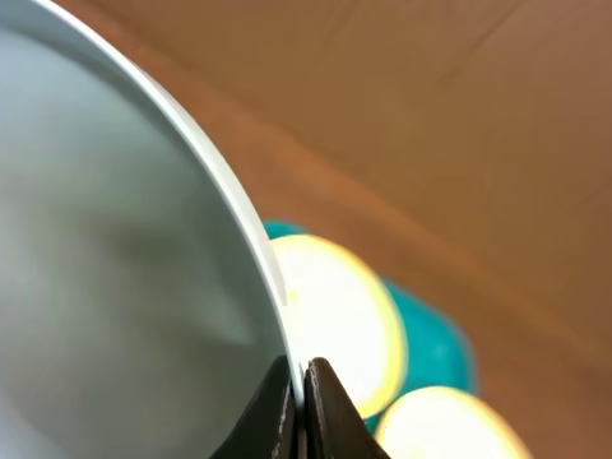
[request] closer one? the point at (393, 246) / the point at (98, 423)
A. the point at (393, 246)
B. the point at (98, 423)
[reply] B
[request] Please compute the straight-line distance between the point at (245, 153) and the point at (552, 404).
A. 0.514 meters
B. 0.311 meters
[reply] A
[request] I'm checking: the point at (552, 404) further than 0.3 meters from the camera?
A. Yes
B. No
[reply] A
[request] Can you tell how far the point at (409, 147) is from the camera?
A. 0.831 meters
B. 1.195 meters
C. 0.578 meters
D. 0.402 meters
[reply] C
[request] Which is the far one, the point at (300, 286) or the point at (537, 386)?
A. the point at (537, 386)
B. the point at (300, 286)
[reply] A
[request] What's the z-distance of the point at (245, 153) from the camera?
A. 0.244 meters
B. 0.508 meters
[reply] B
